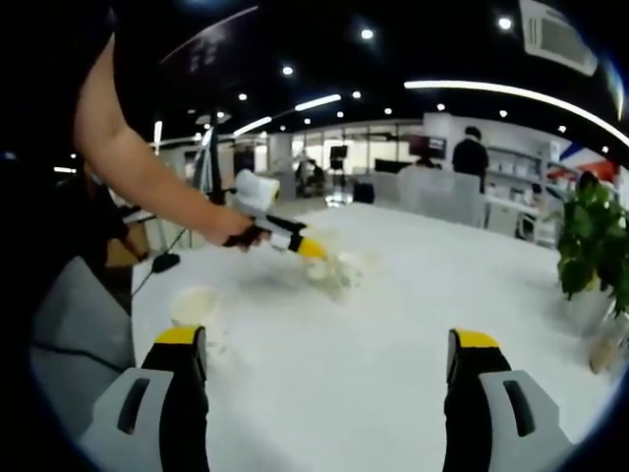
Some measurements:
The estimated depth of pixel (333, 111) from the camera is 204 in.
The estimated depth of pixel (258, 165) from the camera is 218 in.
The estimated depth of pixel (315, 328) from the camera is 12 in.
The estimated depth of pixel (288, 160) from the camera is 219 in.
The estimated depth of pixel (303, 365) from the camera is 9 in.
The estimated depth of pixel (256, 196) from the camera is 13 in.
